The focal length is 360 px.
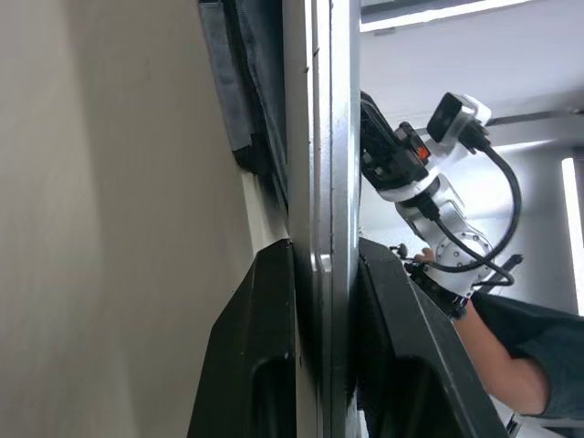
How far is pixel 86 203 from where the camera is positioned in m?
0.098

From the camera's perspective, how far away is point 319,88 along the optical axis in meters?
0.067

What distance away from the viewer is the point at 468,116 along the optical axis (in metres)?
0.333

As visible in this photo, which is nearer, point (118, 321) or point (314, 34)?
point (314, 34)

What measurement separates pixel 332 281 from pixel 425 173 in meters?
0.311

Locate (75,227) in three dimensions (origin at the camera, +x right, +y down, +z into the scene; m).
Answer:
(-0.057, 0.003, 0.093)

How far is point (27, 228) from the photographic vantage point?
0.263ft

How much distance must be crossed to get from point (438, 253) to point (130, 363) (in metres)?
0.378

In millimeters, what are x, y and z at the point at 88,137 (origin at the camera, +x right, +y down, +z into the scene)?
(-58, -23, 101)

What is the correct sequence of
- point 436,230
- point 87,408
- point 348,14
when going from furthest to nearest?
1. point 436,230
2. point 87,408
3. point 348,14

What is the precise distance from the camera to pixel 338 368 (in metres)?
0.073

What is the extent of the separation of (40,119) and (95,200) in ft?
0.080

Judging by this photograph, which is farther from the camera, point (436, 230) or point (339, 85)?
point (436, 230)

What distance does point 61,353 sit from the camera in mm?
85

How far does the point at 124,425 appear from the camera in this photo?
0.099 meters

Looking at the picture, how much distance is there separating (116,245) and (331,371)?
0.236 feet

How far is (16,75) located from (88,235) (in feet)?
0.137

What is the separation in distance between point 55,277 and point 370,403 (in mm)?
77

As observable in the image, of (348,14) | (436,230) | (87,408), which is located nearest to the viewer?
(348,14)

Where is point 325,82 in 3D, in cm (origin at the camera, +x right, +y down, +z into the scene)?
(0.6, -2.5, 6.7)

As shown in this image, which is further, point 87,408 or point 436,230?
point 436,230

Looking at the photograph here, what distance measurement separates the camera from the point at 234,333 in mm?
62

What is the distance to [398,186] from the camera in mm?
358
